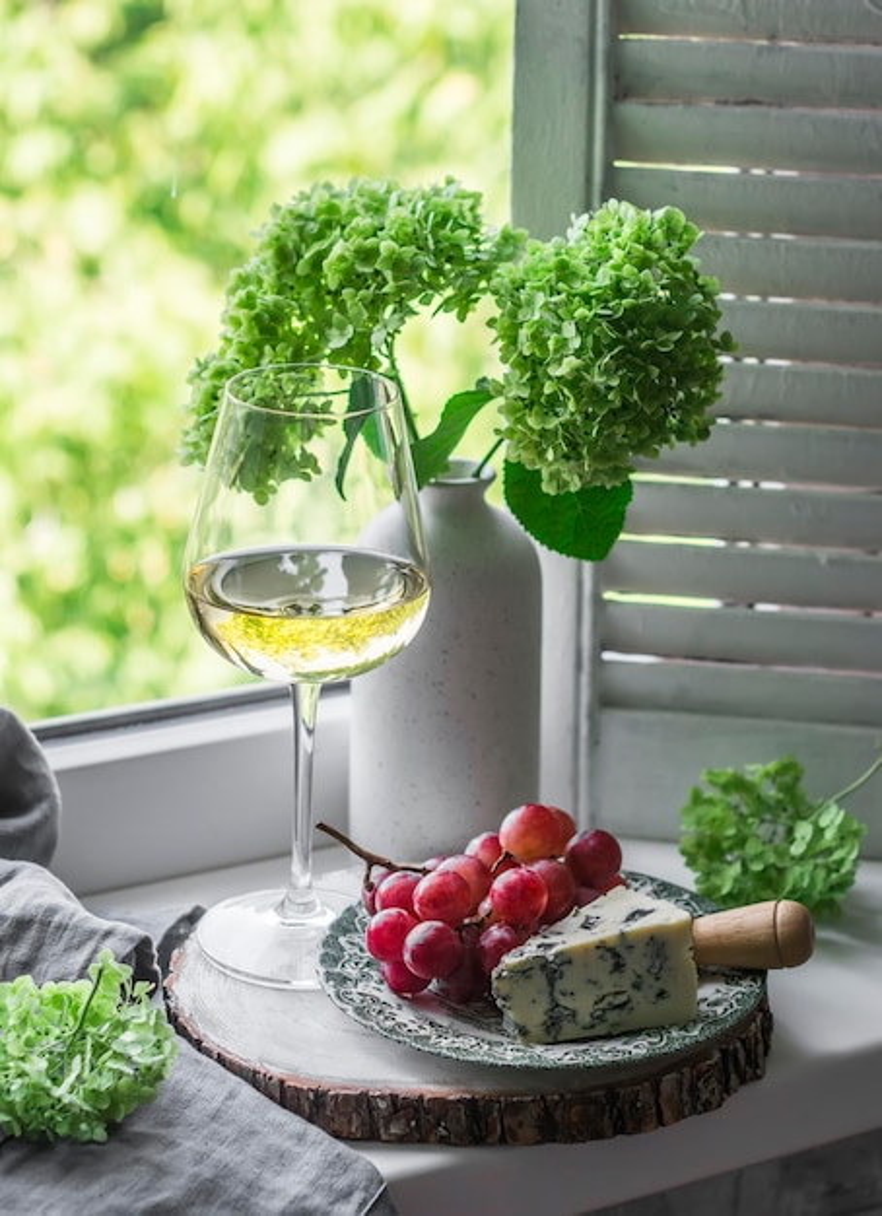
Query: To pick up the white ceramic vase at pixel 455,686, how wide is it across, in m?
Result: It's about 0.069 m across.
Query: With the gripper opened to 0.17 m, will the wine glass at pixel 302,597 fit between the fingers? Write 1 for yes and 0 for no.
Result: 1
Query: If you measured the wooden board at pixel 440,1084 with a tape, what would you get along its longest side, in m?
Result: It's 0.196 m long.
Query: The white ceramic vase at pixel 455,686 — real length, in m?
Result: 0.150 m.
